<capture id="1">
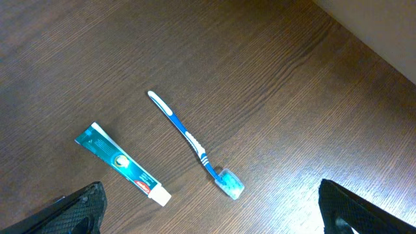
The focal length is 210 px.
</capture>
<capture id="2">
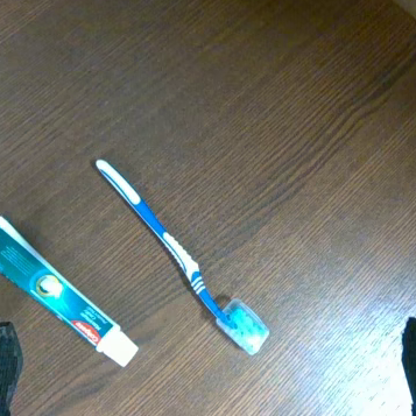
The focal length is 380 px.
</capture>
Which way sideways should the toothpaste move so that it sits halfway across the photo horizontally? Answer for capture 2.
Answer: Right.
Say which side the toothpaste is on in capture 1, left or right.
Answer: Left.
